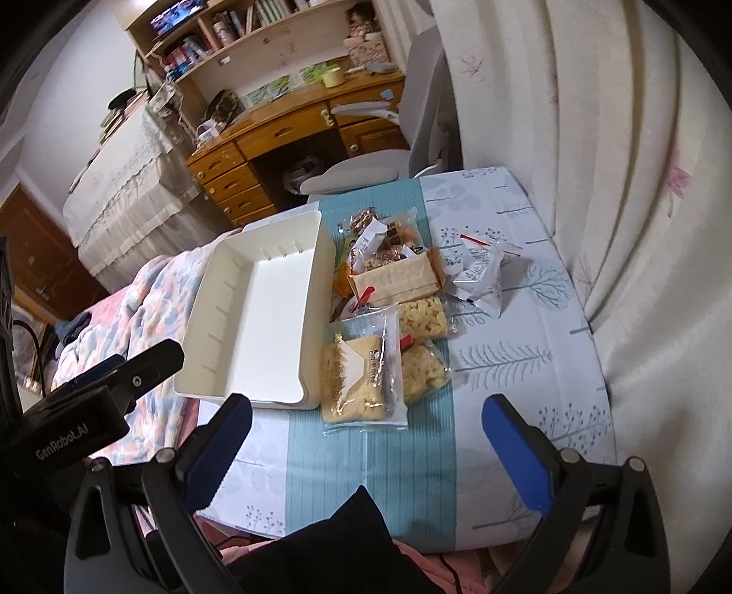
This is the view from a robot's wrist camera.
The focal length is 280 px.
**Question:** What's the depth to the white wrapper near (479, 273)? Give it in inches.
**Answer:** 14.0 in

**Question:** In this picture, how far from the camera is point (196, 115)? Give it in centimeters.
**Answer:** 108.5 cm

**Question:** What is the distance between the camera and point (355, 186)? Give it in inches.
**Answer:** 22.8 in

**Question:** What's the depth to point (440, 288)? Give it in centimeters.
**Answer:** 36.8 cm

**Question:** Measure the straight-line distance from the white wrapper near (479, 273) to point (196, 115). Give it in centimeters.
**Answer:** 173.8 cm

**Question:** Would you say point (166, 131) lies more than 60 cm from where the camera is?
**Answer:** Yes

